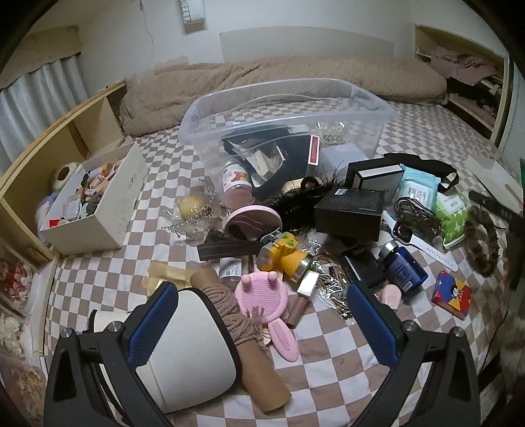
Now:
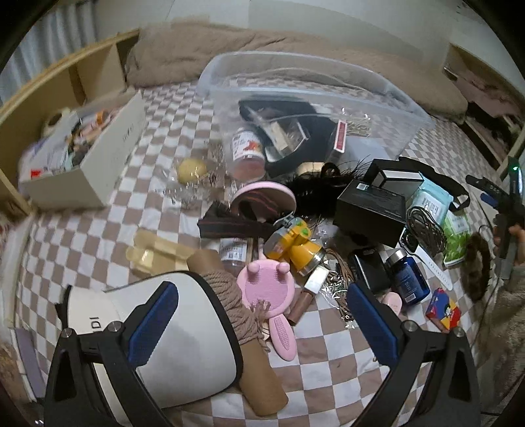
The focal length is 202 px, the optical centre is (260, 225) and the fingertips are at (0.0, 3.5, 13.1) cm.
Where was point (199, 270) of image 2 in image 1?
[199, 285]
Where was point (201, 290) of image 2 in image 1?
[200, 300]
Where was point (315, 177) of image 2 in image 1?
[297, 193]
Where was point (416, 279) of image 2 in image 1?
[409, 266]
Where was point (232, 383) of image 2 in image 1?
[235, 382]
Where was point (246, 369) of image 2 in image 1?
[246, 368]
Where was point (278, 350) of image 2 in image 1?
[280, 352]
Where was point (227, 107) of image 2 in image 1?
[209, 148]
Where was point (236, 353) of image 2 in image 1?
[233, 352]
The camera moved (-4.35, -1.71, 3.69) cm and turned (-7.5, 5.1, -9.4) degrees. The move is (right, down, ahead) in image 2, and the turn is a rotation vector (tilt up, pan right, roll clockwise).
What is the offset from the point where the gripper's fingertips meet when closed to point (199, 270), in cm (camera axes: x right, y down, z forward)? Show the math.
In image 1: (199, 285)
Lens distortion: too large to triangulate
Estimated depth ≈ 20.3 cm
Right of the camera ≈ -6.5 cm
Down from the camera ≈ 4.7 cm
From the fingertips = (right, down, depth) - fingertips = (-6.5, 4.7, 20.3) - (0.0, 3.5, 13.1) = (-6.5, 1.2, 7.2) cm
Between the fingers? no
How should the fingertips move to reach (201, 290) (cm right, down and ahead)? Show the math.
In image 1: (200, 300)
Lens distortion: small
Without the rotation = (200, 300) rotated by (7.5, -5.1, 9.4) degrees = (173, 261)
Disparity in y = 261 - 290 = -29 px
Pixels from centre = 261 - 225 = 36 px
Depth = (focal length * move down - pixels from centre * move ahead) / disparity = (202 * (-1.71) - 36 * 3.69) / (-29) = (-345.42 - 132.84) / (-29) = -478.26 / (-29) = 16.5 cm
Right of the camera ≈ -5.2 cm
Down from the camera ≈ 5.7 cm
From the fingertips = (right, down, depth) - fingertips = (-5.2, 5.7, 16.5) - (0.0, 3.5, 13.1) = (-5.2, 2.2, 3.4) cm
Between the fingers? no
